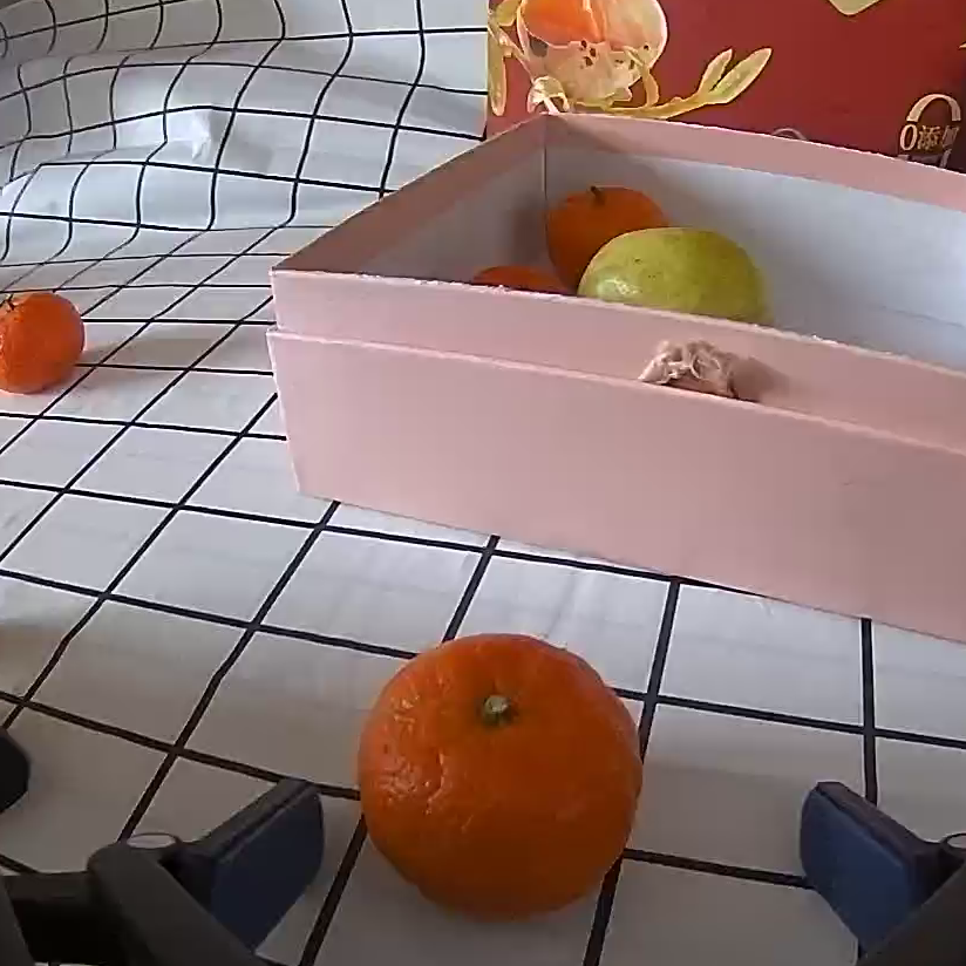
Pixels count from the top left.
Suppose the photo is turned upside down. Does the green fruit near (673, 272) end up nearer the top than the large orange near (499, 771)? No
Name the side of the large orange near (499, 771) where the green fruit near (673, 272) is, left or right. Right
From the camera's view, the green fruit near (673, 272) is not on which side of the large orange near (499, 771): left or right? Left
